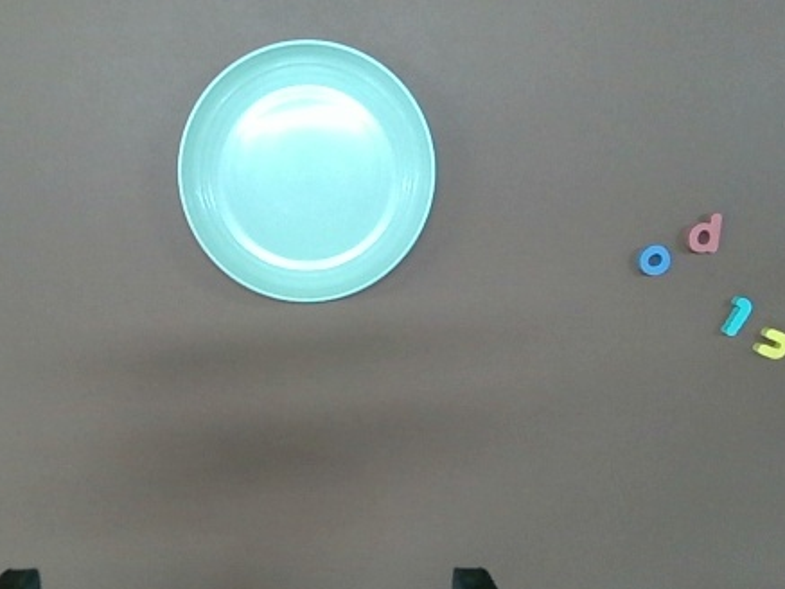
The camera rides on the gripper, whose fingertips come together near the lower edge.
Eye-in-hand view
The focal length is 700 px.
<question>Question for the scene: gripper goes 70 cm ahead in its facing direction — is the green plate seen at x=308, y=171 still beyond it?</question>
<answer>No</answer>
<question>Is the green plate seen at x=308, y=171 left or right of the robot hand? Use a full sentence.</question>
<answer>From the hand's current position, the green plate seen at x=308, y=171 is to the right.</answer>
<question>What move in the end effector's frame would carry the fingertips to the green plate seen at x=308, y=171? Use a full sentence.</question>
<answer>It's 2.2 cm right, 14.7 cm up and 40.4 cm forward in the gripper's frame.</answer>
